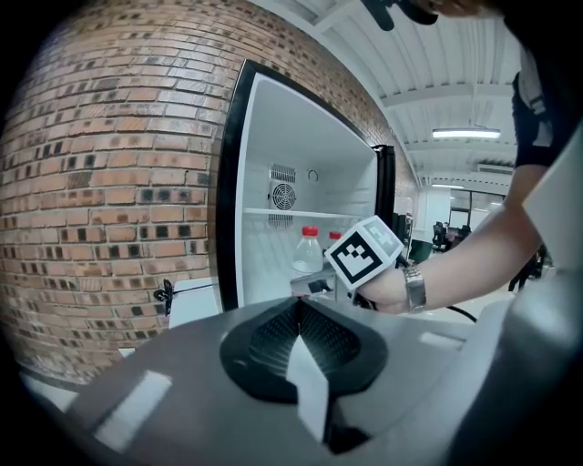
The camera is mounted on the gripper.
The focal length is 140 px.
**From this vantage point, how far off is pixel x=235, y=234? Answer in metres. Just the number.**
0.152

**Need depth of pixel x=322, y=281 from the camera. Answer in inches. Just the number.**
8.6

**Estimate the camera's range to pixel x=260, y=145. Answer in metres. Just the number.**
0.322

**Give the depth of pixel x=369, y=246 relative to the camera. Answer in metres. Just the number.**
0.155

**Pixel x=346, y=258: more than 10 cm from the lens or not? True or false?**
True.

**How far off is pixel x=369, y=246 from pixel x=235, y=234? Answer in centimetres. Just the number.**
16.1

